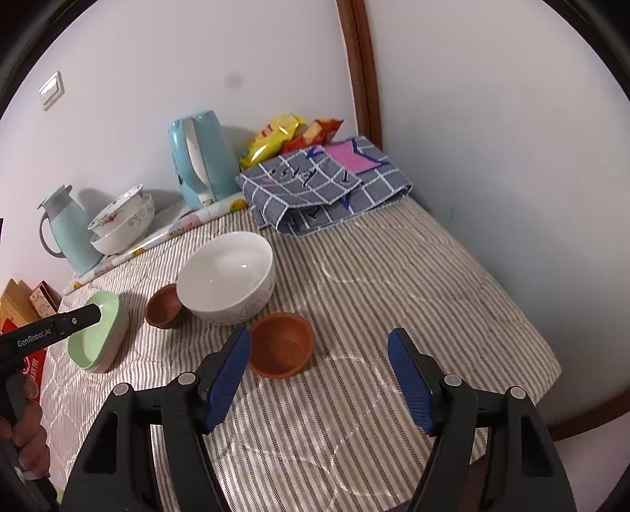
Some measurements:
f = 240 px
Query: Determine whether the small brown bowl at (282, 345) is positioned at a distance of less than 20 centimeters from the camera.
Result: No.
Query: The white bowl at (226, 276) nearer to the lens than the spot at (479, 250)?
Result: Yes.
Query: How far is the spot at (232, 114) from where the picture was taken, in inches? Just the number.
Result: 18.9
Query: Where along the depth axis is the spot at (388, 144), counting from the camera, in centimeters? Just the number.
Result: 57.7
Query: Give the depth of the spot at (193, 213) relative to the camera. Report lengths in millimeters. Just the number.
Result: 423
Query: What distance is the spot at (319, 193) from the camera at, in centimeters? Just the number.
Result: 38.4
